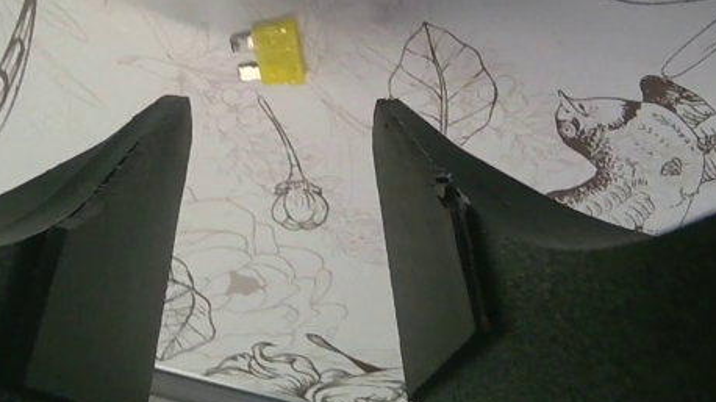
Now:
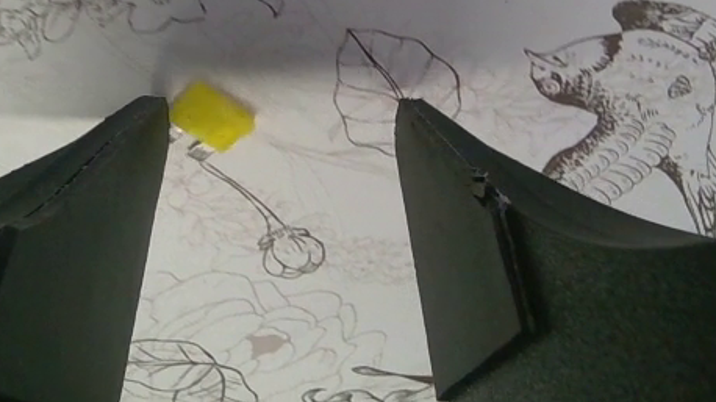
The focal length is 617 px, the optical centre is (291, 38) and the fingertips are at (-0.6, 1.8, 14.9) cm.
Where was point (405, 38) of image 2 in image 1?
[467, 45]
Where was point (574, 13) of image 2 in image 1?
[609, 71]
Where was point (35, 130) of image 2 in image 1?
[135, 20]
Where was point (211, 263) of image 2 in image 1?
[229, 192]
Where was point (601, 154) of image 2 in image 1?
[588, 204]
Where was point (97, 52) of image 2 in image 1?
out of view
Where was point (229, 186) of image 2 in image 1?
[272, 127]
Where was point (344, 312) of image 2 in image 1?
[321, 276]
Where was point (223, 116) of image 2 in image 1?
[295, 61]
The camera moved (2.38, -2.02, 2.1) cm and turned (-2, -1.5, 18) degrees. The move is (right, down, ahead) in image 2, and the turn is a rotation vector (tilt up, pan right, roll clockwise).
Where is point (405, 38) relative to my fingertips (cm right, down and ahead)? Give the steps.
Match in image 1: (467, 45)
Lens distortion: small
Corrected for the turn = (467, 45) rotated by (2, 1.5, -18) degrees = (475, -34)
Disparity in y = -34 - 38 = -72 px
Pixels from centre = -34 - 38 = -72 px
Depth = (focal length * move down - pixels from centre * move ahead) / disparity = (617 * (-2.02) - (-72) * 2.1) / (-72) = (-1246.34 - (-151.2)) / (-72) = -1095.14 / (-72) = 15.2 cm
Right of the camera = (x - centre x) * depth / focal length = (405 - 291) * 15.2 / 617 = 2.8 cm
Down from the camera = (y - centre y) * depth / focal length = (38 - 38) * 15.2 / 617 = 0.0 cm
Offset = (right, down, depth) - fingertips = (2.8, 0.0, 15.2) - (-0.6, 1.8, 14.9) = (3.4, -1.8, 0.3) cm
Between the fingers? no
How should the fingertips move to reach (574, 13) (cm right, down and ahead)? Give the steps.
Match in image 1: (609, 71)
Lens distortion: small
Corrected for the turn = (609, 71) rotated by (2, 1.5, -18) degrees = (621, -54)
Disparity in y = -54 - 13 = -67 px
Pixels from centre = -54 - 38 = -92 px
Depth = (focal length * move down - pixels from centre * move ahead) / disparity = (617 * (-2.02) - (-92) * 2.1) / (-67) = (-1246.34 - (-193.2)) / (-67) = -1053.14 / (-67) = 15.7 cm
Right of the camera = (x - centre x) * depth / focal length = (574 - 291) * 15.7 / 617 = 7.2 cm
Down from the camera = (y - centre y) * depth / focal length = (13 - 38) * 15.7 / 617 = -0.6 cm
Offset = (right, down, depth) - fingertips = (7.2, -0.6, 15.7) - (-0.6, 1.8, 14.9) = (7.8, -2.4, 0.8) cm
Between the fingers? no
